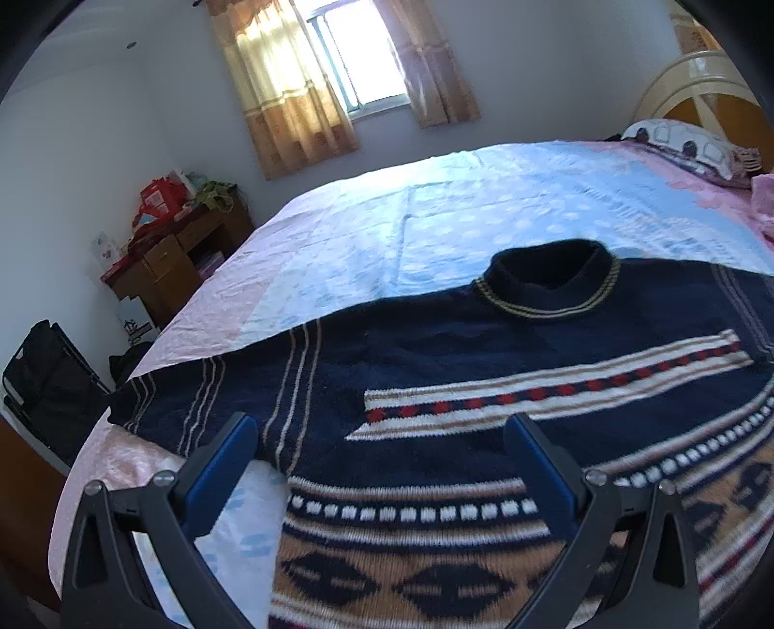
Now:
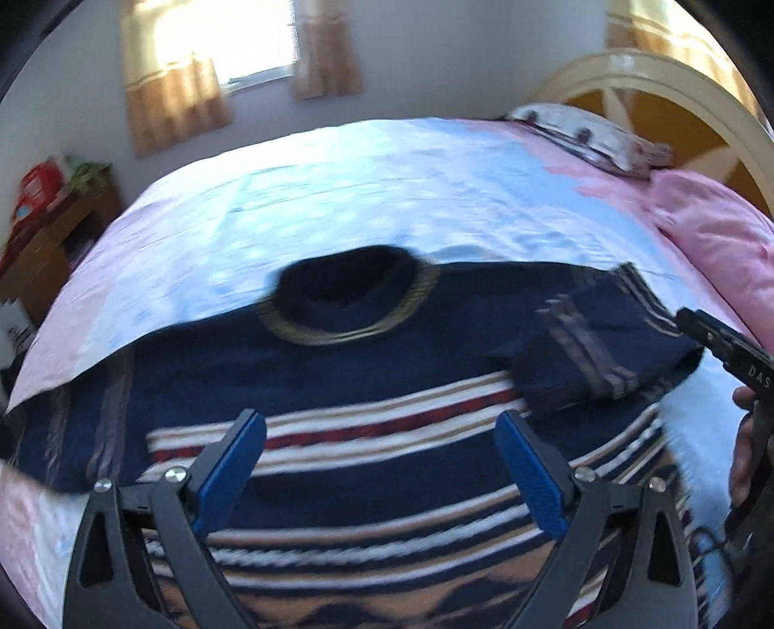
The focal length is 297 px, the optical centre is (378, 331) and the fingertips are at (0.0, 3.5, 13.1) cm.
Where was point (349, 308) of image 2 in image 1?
[558, 290]
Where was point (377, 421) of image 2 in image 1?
[600, 377]
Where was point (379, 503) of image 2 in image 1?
[611, 444]
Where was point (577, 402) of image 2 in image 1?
[753, 360]
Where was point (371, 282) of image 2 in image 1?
[572, 270]
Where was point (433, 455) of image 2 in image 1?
[647, 403]
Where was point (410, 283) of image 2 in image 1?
[608, 271]
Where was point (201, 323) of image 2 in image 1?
[417, 298]
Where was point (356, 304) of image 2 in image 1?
[563, 287]
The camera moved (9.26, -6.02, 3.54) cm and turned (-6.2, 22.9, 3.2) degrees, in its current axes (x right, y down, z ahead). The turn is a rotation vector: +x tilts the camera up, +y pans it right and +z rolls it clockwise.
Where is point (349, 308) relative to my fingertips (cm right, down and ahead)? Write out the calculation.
Match in image 1: (558, 290)
Lens distortion: too large to triangulate
Depth by eye ≈ 27.4 cm
Right of the camera = (x - centre x) × depth / focal length = (349 - 378) × 27.4 / 297 = -2.7 cm
Down from the camera = (y - centre y) × depth / focal length = (308 - 331) × 27.4 / 297 = -2.1 cm
Offset = (right, down, depth) - fingertips = (-2.7, -2.1, 27.4) - (0.0, 3.5, 13.1) = (-2.7, -5.6, 14.3) cm
Between the fingers? no
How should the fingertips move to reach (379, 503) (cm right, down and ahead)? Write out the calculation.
Match in image 1: (611, 444)
Lens distortion: large, but it has little effect on this depth
With the camera's turn undone = (611, 444) rotated by (6.2, -22.9, -3.2) degrees = (459, 384)
Shift in y = 384 - 503 = -119 px
Pixels from centre = 384 - 331 = 53 px
Depth = (focal length × move down - pixels from centre × move ahead) / shift = (297 × (-6.02) - 53 × 3.54) / (-119) = (-1787.94 - 187.62) / (-119) = -1975.56 / (-119) = 16.6 cm
Right of the camera ≈ 0.1 cm
Down from the camera ≈ 11.0 cm
Offset = (right, down, depth) - fingertips = (0.1, 11.0, 16.6) - (0.0, 3.5, 13.1) = (0.1, 7.5, 3.5) cm
Between the fingers? no
